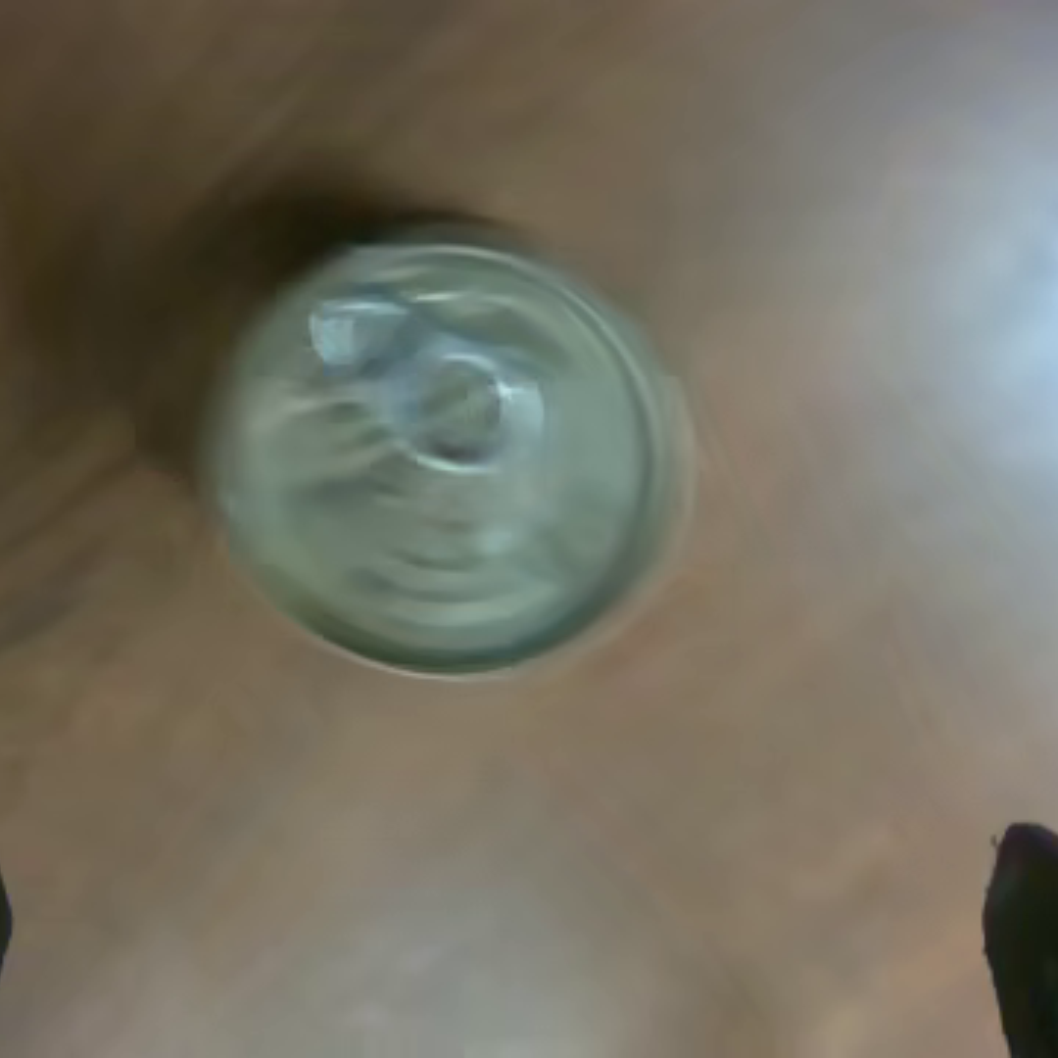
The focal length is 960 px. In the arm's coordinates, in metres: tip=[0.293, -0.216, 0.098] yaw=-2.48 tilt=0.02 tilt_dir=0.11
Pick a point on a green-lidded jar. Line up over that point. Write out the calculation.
Green-lidded jar: pixel (448, 454)
Spot straight below the gripper: (513, 549)
Gap right in the image ≈ -0.011 m
Gap up in the image ≈ 0.017 m
Image right, in the arm's axes = (cos(yaw), sin(yaw)) = (cos(-2.48), sin(-2.48)) = (-0.789, -0.614)
Image up, in the arm's axes = (-sin(yaw), cos(yaw)) = (0.614, -0.789)
Move = gap right × image right + gap up × image up = -0.011 × (-0.789, -0.614) + 0.017 × (0.614, -0.789) = (0.019, -0.007) m
Goal = tip + move = (0.293, -0.216) + (0.019, -0.007) = (0.312, -0.223) m
Distance to move = √(0.019² + (-0.007)²) = 0.02025 m
Lined up to begin with (within 0.02 m)? 0.02025 ≥ 0.02, so no
